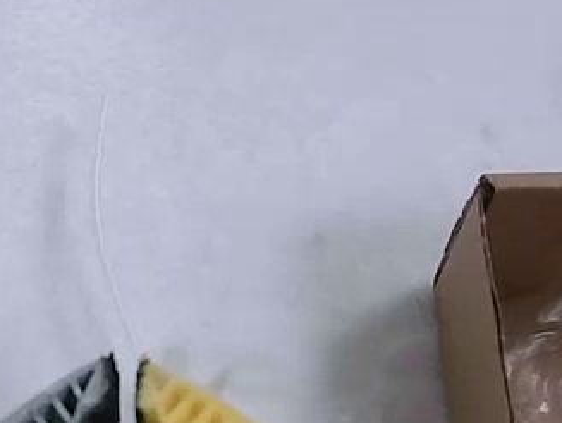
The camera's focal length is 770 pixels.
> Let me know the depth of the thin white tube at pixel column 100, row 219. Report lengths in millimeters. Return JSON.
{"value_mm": 217}
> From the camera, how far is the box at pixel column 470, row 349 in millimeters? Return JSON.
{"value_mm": 186}
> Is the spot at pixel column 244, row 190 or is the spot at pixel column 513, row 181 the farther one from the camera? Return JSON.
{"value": "spot at pixel column 244, row 190"}
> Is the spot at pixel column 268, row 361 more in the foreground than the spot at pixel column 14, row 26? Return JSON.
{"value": true}
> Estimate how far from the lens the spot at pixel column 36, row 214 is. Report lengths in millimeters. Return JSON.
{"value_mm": 216}
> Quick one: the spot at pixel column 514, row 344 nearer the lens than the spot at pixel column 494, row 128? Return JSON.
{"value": true}
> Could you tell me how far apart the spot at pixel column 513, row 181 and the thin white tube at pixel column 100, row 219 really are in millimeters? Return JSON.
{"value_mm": 109}
